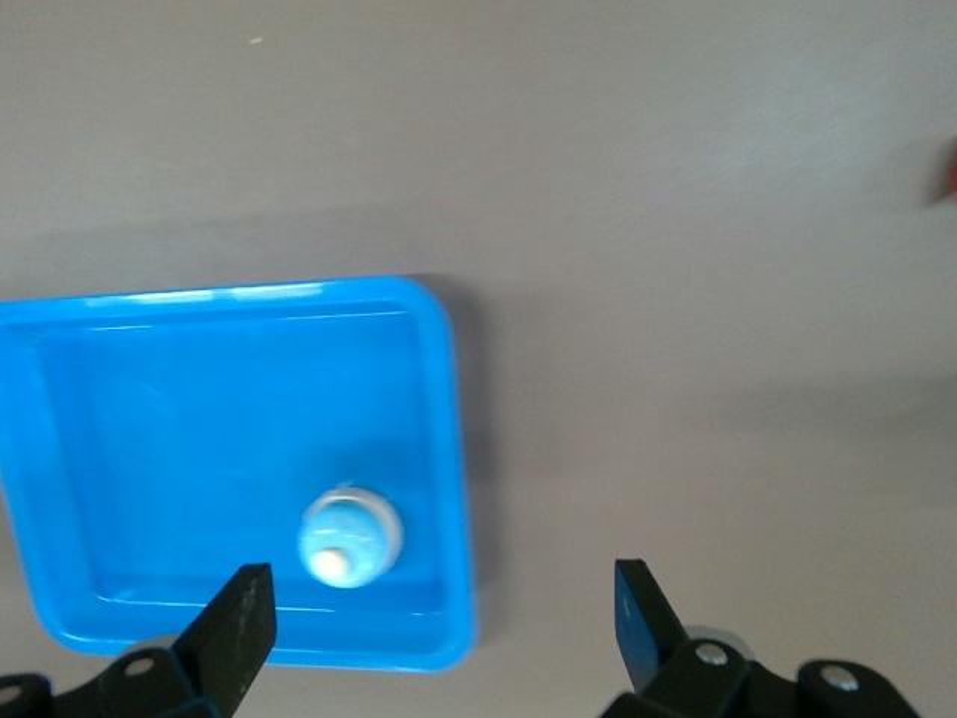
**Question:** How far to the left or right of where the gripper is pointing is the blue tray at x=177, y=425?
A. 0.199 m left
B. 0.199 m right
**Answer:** A. 0.199 m left

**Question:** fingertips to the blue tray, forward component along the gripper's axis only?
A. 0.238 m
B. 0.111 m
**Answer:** A. 0.238 m

